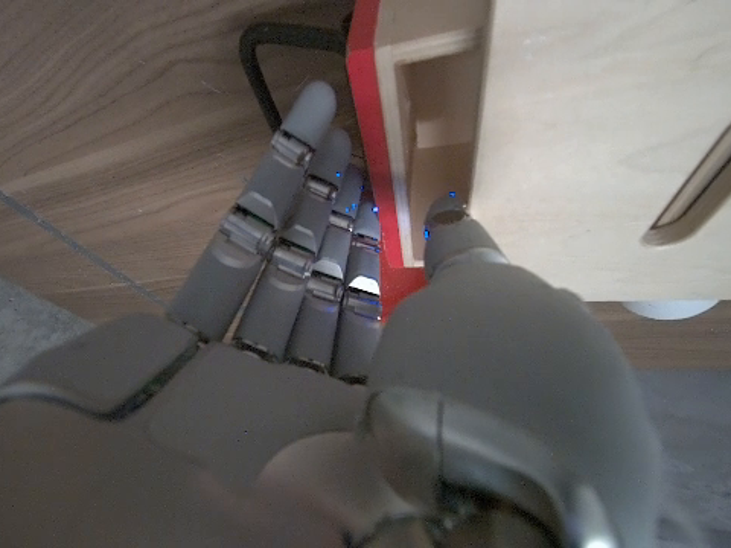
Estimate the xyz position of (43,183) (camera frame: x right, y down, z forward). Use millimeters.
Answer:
(-314, -82, 298)

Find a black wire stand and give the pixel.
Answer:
(277, 69)

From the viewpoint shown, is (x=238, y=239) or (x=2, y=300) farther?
(x=2, y=300)

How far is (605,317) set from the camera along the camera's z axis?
434 millimetres

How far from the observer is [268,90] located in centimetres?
22.1

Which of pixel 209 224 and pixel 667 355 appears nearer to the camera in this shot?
pixel 209 224

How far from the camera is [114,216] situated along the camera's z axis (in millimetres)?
332

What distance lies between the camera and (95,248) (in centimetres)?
38.5

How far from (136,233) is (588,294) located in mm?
410

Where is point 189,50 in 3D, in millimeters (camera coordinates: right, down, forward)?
(-109, -127, 202)

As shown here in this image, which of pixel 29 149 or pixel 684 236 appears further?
pixel 29 149

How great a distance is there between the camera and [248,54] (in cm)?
19.9

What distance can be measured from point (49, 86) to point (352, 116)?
21.7 cm

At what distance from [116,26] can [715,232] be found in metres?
0.312

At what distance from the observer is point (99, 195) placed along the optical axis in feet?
1.007

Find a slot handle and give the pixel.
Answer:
(725, 152)

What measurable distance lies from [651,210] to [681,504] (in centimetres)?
50.9

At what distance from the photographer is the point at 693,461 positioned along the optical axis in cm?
48.0

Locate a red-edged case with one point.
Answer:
[375,152]

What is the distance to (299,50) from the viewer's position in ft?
0.662

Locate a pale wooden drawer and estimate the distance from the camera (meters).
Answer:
[626,139], 0.119 meters
